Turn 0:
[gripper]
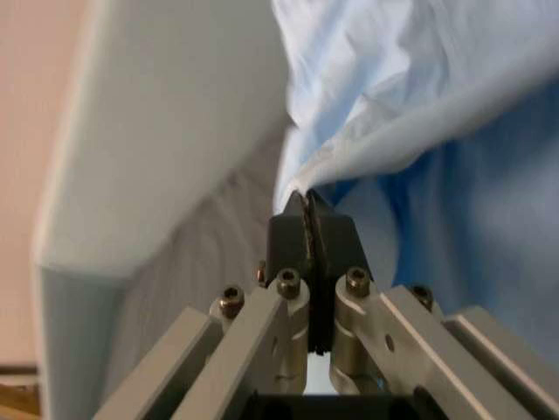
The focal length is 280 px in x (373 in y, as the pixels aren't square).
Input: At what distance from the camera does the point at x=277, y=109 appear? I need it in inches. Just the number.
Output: 23.1
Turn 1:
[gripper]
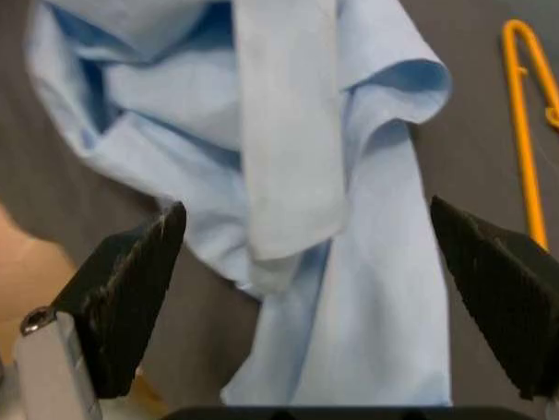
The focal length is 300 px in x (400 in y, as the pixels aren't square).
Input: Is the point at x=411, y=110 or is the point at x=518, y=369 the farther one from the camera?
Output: point at x=411, y=110
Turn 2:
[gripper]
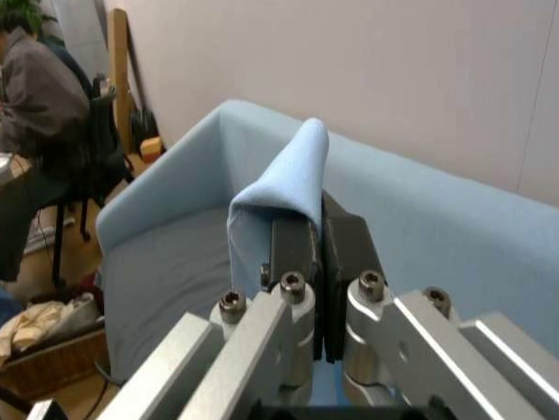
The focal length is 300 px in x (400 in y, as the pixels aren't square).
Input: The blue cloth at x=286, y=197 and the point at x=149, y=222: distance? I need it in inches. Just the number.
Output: 52.9
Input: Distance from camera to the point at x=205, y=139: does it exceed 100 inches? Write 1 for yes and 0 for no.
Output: 0
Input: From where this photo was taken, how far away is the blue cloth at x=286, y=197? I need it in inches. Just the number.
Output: 5.0
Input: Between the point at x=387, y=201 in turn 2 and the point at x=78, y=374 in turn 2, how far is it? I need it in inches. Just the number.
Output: 53.1
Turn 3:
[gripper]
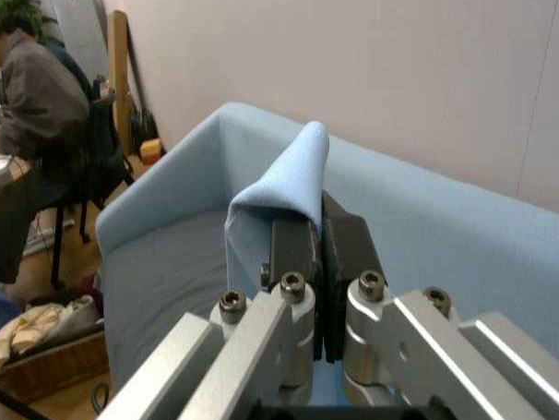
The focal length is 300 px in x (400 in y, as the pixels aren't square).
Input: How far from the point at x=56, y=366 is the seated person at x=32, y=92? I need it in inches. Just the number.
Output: 37.4
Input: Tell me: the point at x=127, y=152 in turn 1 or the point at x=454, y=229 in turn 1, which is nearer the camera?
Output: point at x=454, y=229 in turn 1
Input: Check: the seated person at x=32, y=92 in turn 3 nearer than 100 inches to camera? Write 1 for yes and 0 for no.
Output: 1
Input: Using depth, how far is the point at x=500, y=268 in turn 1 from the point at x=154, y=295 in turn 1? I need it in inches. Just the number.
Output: 4.0
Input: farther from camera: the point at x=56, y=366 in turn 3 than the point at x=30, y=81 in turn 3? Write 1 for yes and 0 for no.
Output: 0
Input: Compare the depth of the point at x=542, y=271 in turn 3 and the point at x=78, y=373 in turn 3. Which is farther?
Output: point at x=78, y=373 in turn 3
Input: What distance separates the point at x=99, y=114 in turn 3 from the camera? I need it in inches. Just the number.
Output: 66.3
